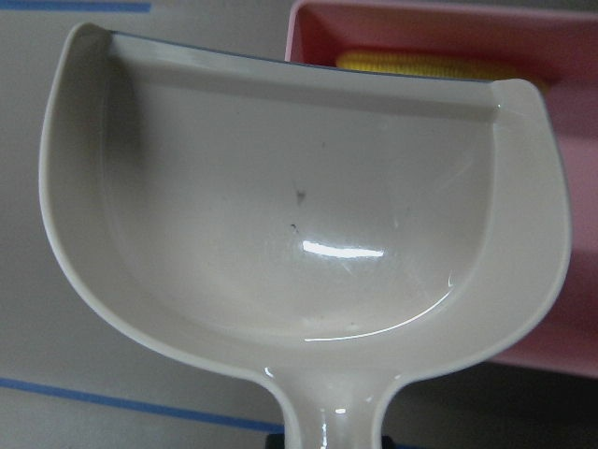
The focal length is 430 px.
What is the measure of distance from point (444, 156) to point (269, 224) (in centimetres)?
10.2

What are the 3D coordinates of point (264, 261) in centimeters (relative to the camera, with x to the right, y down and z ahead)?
(-1.7, 1.7, 21.3)

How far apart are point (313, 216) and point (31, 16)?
430mm

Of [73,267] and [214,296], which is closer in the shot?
[73,267]

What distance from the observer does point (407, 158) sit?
0.233m

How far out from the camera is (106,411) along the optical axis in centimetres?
44.4

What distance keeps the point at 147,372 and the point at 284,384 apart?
33.2cm

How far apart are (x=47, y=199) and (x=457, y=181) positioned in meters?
0.194

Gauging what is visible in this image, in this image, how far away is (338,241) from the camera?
0.216 metres

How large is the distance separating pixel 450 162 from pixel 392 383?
130mm

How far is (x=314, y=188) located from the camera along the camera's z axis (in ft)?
0.732

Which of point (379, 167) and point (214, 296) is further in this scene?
point (379, 167)

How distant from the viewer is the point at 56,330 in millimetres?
449

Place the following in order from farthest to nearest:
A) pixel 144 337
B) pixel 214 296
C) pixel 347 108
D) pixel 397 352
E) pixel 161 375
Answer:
pixel 161 375, pixel 347 108, pixel 214 296, pixel 397 352, pixel 144 337

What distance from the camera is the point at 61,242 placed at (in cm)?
16.7

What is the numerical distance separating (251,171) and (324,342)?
3.68 inches

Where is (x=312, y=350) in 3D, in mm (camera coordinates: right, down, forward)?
(6, 52, 183)

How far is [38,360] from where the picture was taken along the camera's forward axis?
1.485 ft

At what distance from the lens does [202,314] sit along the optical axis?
19.6 centimetres

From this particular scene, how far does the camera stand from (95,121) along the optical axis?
20.9cm

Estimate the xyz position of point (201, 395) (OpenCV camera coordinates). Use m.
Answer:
(-0.096, 0.165, 0.426)

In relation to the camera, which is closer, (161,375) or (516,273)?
(516,273)

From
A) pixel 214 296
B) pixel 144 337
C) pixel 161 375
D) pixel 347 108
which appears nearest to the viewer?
pixel 144 337
